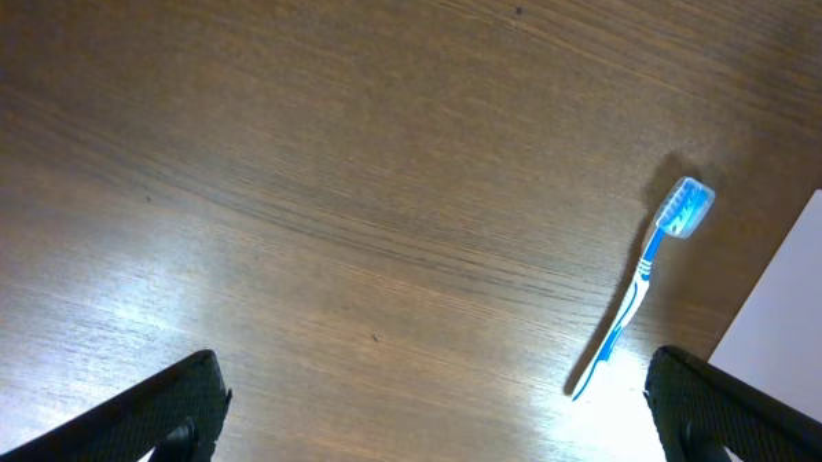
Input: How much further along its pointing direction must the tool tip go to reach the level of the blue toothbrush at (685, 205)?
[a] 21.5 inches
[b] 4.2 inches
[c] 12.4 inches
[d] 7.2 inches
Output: d
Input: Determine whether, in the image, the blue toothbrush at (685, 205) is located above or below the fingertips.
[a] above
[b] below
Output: a
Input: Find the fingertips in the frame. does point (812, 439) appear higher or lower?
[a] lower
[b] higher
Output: a
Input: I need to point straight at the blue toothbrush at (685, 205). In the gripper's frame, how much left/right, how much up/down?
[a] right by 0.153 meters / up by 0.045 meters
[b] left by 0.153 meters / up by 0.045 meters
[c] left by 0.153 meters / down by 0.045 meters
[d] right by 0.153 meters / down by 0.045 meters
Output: d
